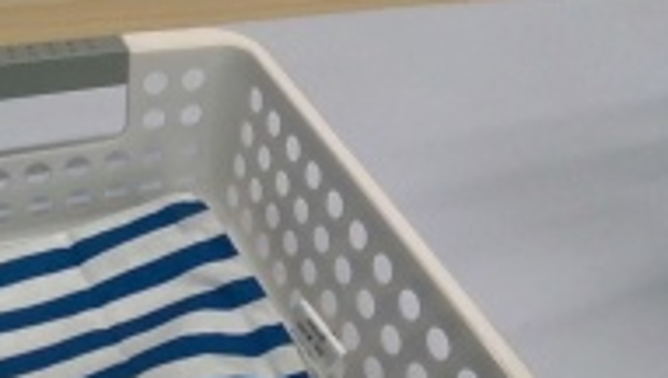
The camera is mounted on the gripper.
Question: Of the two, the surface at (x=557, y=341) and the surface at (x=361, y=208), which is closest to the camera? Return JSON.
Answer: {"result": "surface at (x=361, y=208)"}

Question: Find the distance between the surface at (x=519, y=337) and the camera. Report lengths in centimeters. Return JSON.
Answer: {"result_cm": 30}

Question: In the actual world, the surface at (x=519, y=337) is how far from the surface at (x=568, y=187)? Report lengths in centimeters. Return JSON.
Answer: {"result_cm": 11}

